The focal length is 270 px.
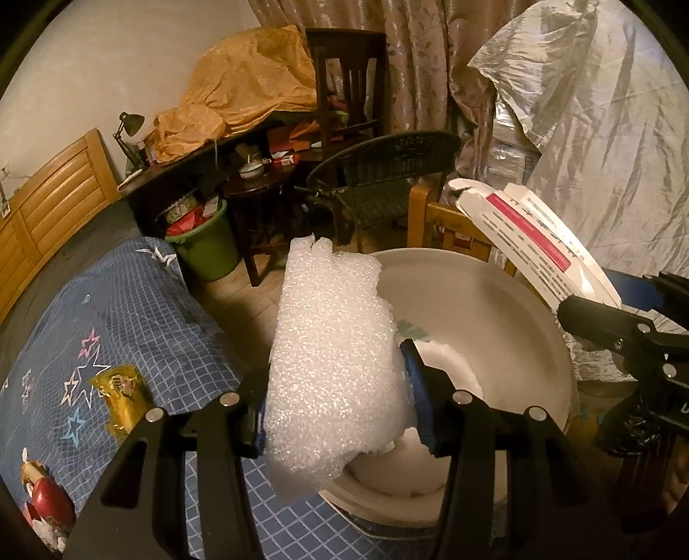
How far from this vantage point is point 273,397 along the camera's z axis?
0.08m

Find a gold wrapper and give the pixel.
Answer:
(122, 396)

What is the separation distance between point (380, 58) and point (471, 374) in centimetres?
117.8

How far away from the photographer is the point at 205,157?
37.31 inches

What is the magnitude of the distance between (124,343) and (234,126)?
1113 mm

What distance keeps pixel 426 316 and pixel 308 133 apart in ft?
3.54

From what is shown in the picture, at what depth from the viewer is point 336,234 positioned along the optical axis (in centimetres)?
129.7

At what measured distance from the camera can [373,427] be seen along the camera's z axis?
7.6cm

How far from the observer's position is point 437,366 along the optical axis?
346 mm

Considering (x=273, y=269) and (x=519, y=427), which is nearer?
(x=519, y=427)

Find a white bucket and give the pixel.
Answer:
(508, 310)

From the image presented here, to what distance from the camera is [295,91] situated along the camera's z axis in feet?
3.08

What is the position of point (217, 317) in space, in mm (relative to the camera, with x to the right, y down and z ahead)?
(-551, 139, 1023)

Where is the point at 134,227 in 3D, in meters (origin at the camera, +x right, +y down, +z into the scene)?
(-0.776, -0.207, 0.718)

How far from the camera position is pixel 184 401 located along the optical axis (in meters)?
0.20

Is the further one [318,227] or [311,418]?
[318,227]

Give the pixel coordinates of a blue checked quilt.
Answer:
(107, 327)

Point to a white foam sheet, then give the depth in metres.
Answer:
(331,357), 0.088 metres

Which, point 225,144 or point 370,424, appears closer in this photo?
point 370,424

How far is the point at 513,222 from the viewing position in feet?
0.40

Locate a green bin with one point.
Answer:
[206, 245]

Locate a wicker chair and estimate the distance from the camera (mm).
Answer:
(387, 181), 699 mm

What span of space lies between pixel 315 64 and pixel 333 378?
40.54 inches
